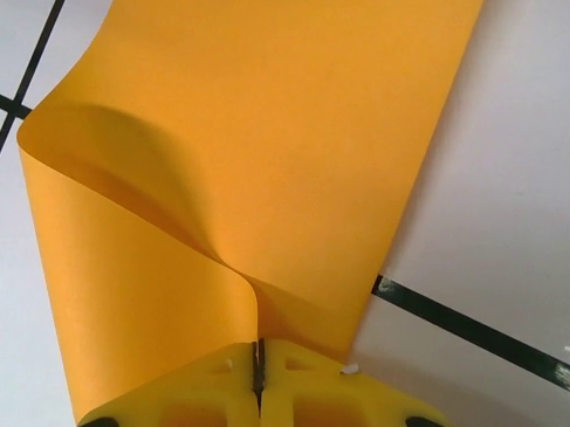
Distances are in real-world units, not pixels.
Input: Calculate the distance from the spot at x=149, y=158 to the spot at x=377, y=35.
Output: around 5.8 cm
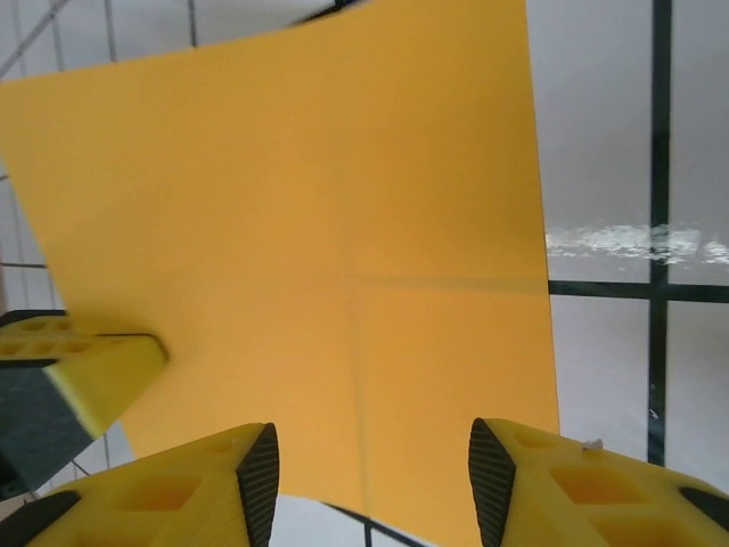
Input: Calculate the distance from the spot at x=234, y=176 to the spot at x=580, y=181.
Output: around 13.5 cm
